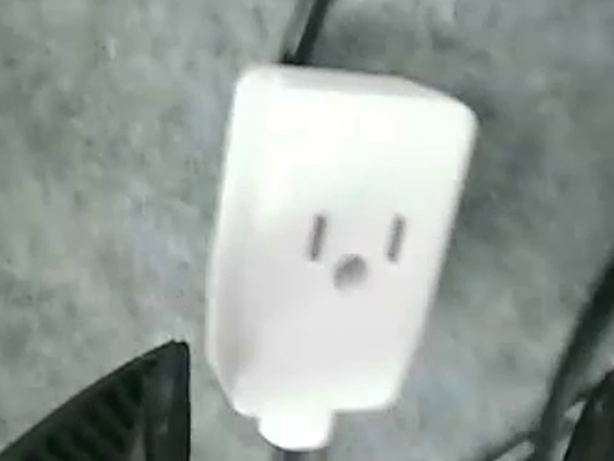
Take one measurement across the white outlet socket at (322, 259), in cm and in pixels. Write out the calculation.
Actual size ≈ 3.4 cm
Opposite edges: (212, 237), (437, 282)
Apparent size = √((437 − 212)² + (282 − 237)²) = 229 px
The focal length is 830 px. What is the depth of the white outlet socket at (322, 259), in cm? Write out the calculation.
Distance = focal length × actual size / apparent size = 830 × 3.4 / 229 = 12.3 cm
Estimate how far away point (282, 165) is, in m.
0.11
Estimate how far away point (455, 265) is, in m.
0.14
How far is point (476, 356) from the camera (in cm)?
14.6
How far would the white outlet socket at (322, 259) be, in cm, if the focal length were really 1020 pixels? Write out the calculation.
Distance = focal length × actual size / apparent size = 1020 × 3.4 / 229 = 15.1 cm
